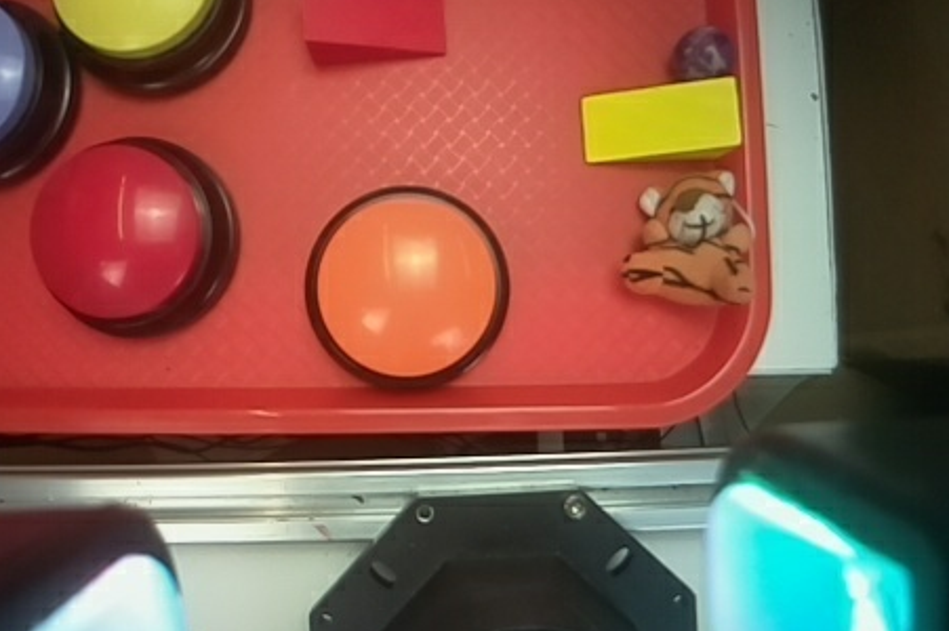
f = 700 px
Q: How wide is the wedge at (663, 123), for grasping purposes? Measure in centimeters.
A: Approx. 3.2 cm
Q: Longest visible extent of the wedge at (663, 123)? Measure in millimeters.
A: Approx. 65 mm
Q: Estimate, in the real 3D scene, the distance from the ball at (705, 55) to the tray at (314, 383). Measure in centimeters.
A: Approx. 22.1 cm
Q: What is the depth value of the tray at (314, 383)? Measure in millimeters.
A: Approx. 304 mm
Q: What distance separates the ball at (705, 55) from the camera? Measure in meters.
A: Approx. 0.294 m
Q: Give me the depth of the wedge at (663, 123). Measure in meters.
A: Approx. 0.298 m
